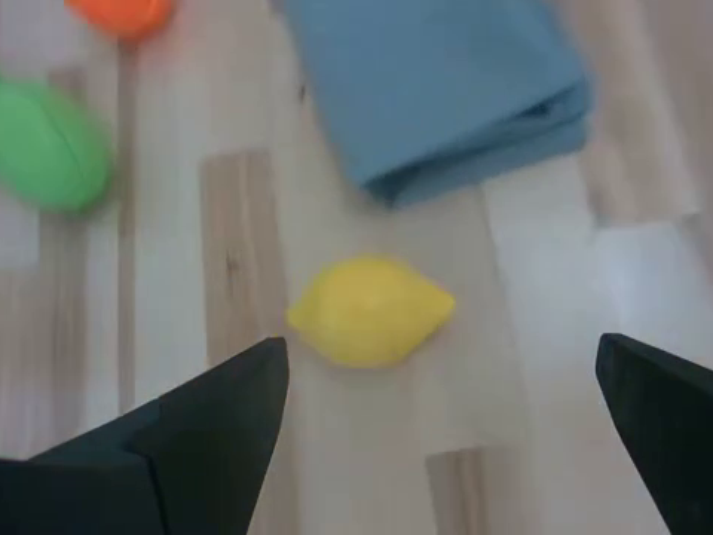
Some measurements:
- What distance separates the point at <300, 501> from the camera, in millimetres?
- That's 199 mm.
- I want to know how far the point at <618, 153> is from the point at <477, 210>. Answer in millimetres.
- Around 67 mm, point to point.
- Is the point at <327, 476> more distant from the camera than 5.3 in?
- yes
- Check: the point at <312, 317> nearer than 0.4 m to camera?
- yes
